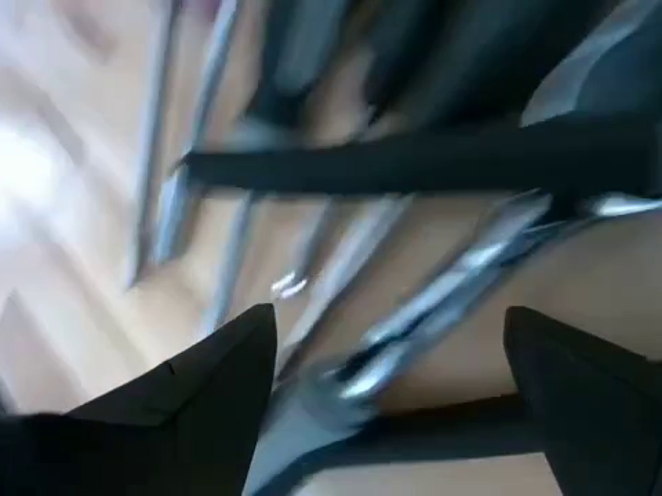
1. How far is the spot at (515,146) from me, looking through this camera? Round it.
Approx. 8cm.
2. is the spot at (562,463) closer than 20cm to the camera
Yes.
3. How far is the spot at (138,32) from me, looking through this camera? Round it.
Approx. 17cm.
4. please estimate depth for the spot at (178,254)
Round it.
Approx. 17cm.
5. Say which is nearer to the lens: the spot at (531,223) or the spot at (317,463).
The spot at (531,223).
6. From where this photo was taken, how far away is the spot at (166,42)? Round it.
Approx. 16cm.
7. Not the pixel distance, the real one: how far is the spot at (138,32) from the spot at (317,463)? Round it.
Approx. 16cm.
